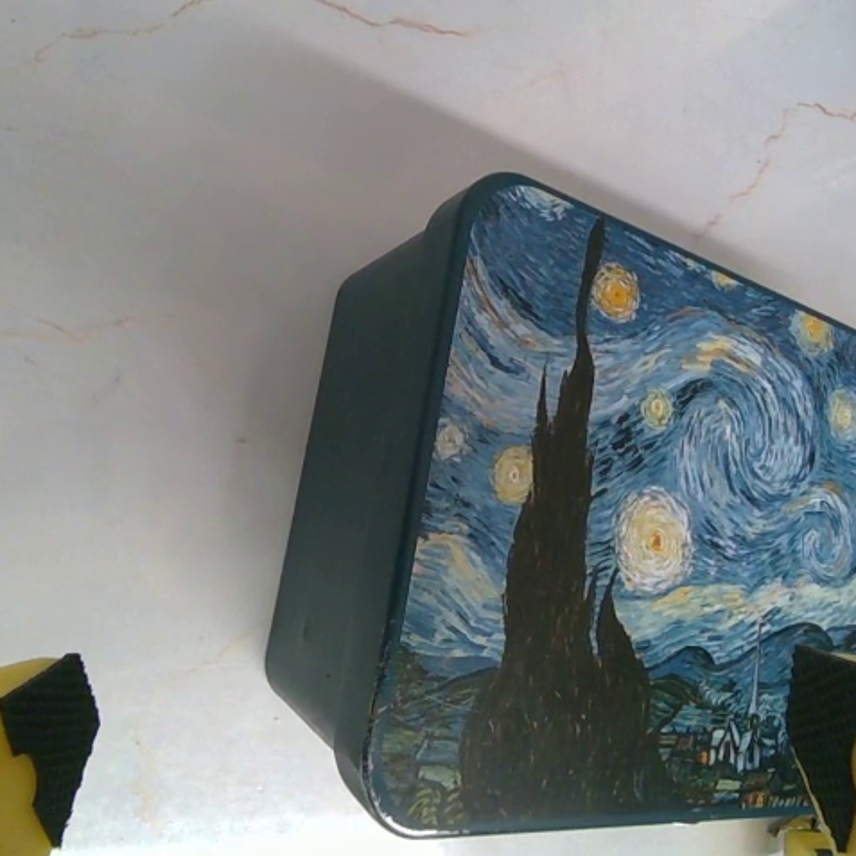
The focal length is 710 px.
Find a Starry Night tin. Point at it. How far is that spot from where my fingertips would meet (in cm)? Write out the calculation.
Where the fingertips would meet: pixel (436, 692), depth ≈ 9.4 cm
Starry Night tin: pixel (609, 476), depth ≈ 14.7 cm
Ahead = object depth - fingertip depth = 14.7 - 9.4 = 5.3 cm
Right of the fingertips ≈ 3.7 cm
Down from the fingertips ≈ -2.5 cm
Total distance = sqrt(ahead^2 + right^2 + down^2) = sqrt(5.3^2 + 3.7^2 + (-2.5)^2) = 6.9 cm
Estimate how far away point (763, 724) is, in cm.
16.6
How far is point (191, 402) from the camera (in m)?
0.181
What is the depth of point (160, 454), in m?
0.177
